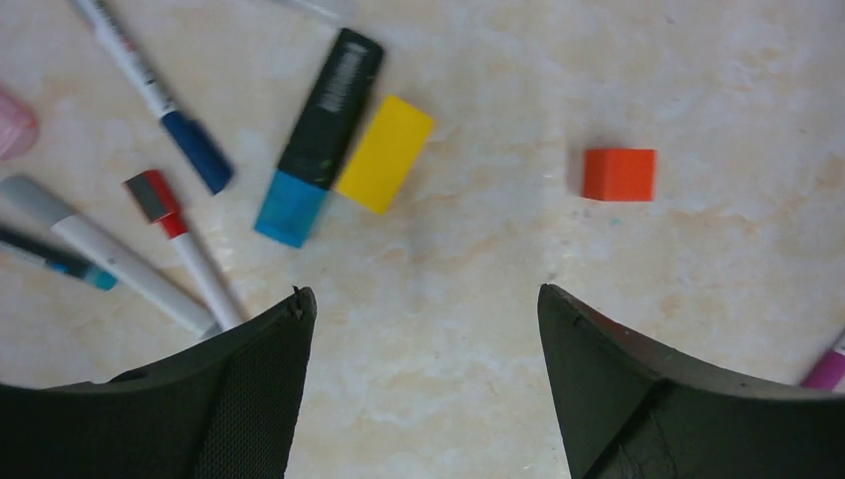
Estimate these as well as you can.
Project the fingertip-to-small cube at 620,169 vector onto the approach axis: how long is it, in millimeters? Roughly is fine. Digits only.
74
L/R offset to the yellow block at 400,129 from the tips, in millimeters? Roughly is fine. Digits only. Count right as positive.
-13
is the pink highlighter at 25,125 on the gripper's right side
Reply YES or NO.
NO
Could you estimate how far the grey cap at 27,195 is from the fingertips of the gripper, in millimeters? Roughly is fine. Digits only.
204
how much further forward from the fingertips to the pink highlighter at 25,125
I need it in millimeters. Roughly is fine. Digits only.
86
